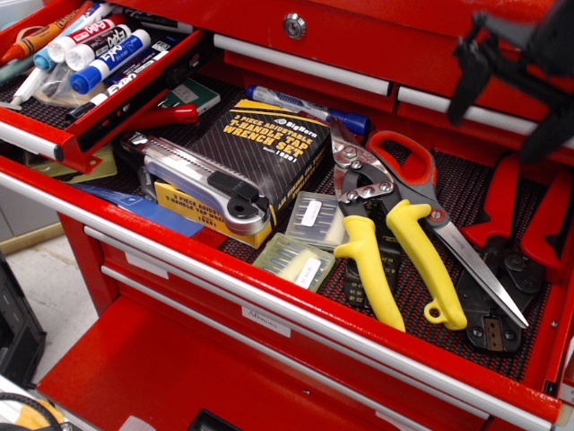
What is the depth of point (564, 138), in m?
0.326
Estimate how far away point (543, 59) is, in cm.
30.3
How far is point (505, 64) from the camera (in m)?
0.325
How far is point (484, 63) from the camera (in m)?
0.317
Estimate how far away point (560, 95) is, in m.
0.319
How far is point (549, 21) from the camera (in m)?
0.291
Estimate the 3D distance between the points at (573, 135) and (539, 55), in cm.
5.4
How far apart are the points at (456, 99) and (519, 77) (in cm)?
3.8
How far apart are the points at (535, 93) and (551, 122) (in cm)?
3.1
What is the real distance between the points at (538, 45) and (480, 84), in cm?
3.8
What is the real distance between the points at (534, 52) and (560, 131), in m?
0.052
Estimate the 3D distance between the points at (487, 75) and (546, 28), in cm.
4.0
